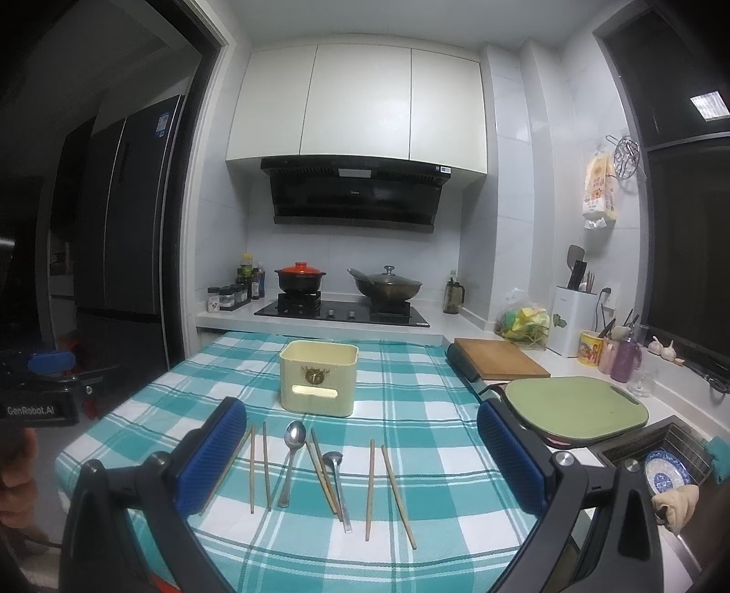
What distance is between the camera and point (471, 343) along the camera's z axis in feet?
2.88

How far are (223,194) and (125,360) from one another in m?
0.98

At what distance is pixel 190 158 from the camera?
840mm

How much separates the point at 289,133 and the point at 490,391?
1.29 meters

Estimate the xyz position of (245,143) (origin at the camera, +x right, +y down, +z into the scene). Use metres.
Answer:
(-0.548, -0.824, 1.075)

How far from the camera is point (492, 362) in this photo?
712 millimetres

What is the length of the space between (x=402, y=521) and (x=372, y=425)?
0.25 meters

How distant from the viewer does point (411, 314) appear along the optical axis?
1.35m

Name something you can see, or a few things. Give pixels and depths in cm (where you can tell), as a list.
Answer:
- wooden board (500, 358): 74.3 cm
- green board (577, 404): 46.6 cm
- teal checked tablecloth (411, 411): 60.5 cm
- cream utensil holder (320, 379): 54.9 cm
- blue plate (664, 470)

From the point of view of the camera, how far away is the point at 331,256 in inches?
61.53

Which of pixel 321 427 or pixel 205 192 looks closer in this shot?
pixel 321 427

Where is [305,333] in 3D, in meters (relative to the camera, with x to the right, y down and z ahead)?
(-0.209, 0.067, 1.056)

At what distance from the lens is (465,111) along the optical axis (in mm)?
1025

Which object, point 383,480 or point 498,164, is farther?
point 498,164

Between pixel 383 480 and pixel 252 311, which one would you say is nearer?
pixel 383 480

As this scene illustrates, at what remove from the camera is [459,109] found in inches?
40.33

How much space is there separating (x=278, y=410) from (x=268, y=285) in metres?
1.16

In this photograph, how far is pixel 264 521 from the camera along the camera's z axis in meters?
0.28
